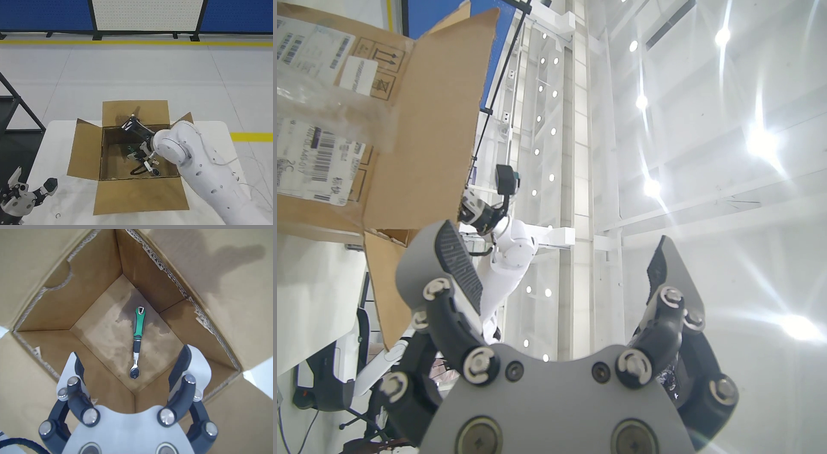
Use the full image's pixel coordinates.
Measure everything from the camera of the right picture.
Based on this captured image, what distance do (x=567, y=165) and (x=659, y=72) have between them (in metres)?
2.756

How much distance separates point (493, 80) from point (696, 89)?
3.251 meters

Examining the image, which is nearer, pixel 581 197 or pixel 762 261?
pixel 762 261

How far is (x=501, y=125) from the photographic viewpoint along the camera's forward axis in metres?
6.102

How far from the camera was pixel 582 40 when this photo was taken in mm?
5292

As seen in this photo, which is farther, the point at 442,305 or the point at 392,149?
the point at 392,149

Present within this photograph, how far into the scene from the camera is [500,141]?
6.122 m

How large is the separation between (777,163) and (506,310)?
646.3 cm

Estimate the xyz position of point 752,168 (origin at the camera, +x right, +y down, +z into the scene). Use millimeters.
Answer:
(2652, -799, 2645)

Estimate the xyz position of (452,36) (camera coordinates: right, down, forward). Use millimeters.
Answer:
(-108, -195, 196)

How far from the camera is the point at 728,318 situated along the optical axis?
271.3 centimetres

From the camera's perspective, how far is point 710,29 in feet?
9.798

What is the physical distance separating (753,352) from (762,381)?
36.4 cm

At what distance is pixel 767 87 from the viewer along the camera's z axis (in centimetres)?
243.9

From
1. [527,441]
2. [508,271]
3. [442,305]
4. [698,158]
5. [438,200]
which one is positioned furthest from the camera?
[698,158]

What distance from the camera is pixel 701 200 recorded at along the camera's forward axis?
3156 mm

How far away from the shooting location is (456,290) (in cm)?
8.0
